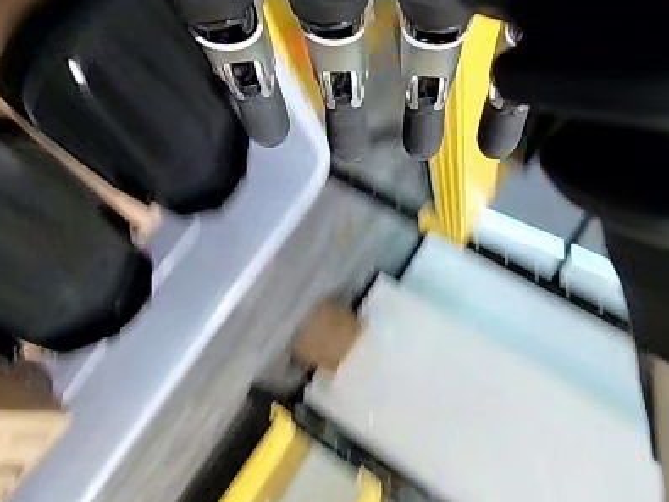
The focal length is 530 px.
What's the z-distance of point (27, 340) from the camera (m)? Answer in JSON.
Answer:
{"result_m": 0.479}
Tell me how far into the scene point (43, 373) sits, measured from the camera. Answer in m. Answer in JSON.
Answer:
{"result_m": 0.555}
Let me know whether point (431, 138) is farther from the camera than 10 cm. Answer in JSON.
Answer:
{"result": true}
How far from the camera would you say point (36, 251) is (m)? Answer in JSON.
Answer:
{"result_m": 0.442}
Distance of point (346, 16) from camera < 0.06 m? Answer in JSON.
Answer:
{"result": false}
